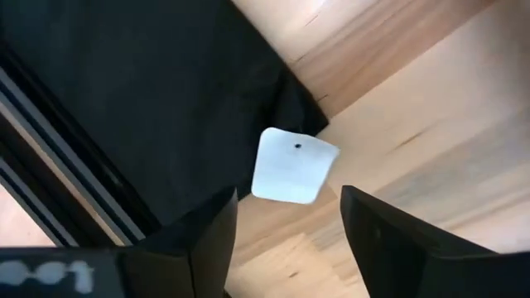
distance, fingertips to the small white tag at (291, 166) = 1.2 inches
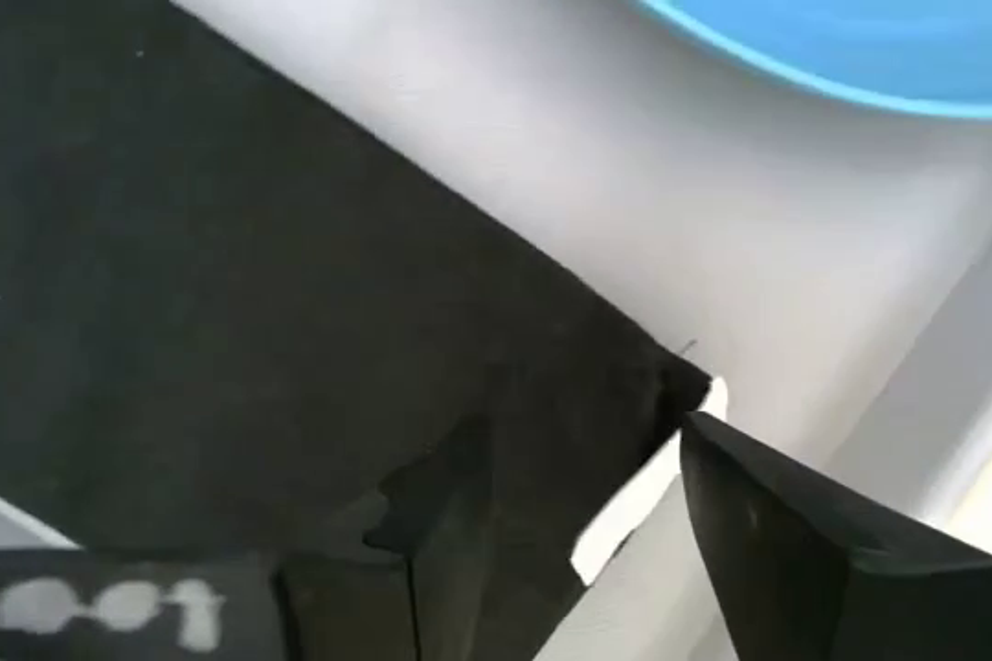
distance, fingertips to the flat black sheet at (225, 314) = 3.7 inches
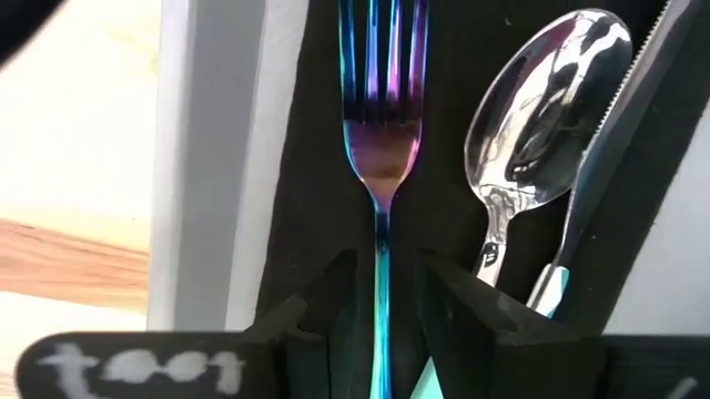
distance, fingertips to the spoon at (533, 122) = 2.4 inches
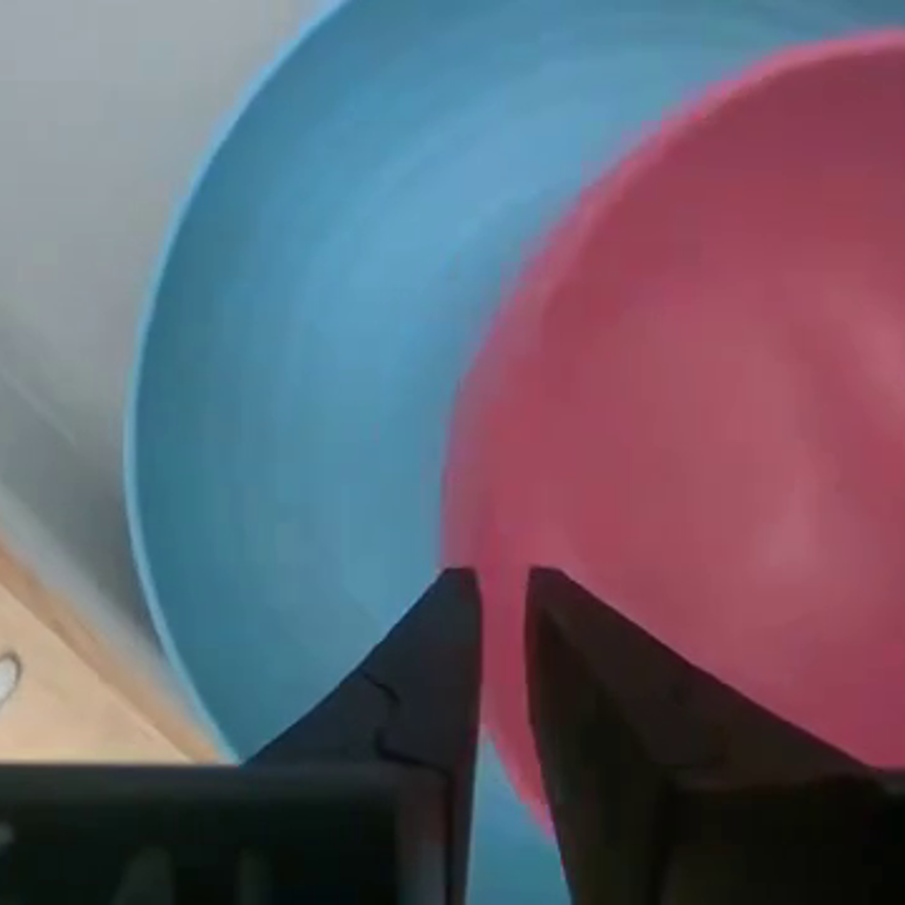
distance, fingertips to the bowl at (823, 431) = 4.5 inches
